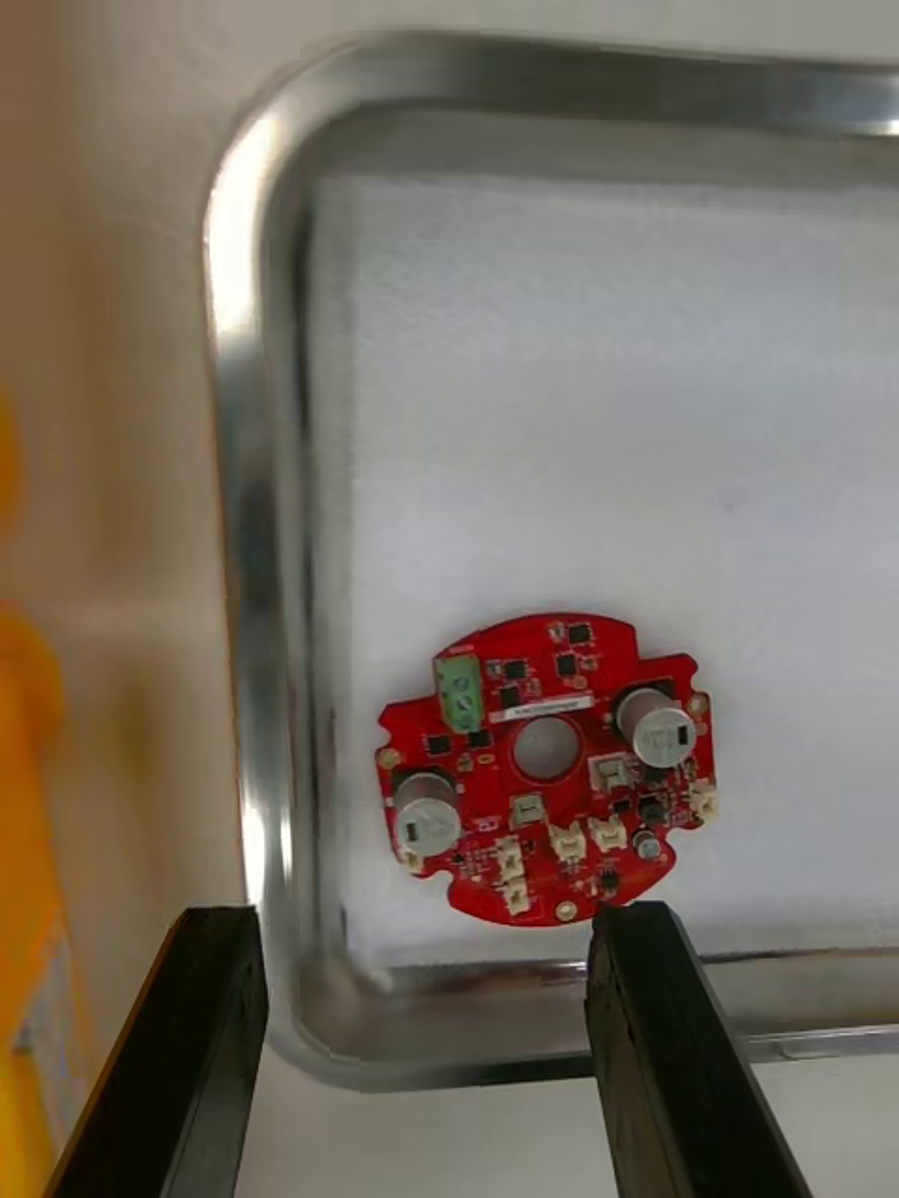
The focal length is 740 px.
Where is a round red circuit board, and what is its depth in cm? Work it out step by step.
Location: (544, 759)
Edge pixels: (385, 802), (710, 737)
Apparent size = sqrt((710 - 385)^2 + (802 - 737)^2) = 331 px
Actual size: about 9.1 cm
Distance from the camera = focal length * actual size / apparent size = 740 * 9.1 / 331 = 20.3 cm
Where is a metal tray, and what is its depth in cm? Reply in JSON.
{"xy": [253, 564], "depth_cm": 15.5}
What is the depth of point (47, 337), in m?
0.162
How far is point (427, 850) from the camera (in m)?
0.188
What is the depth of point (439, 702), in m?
0.191
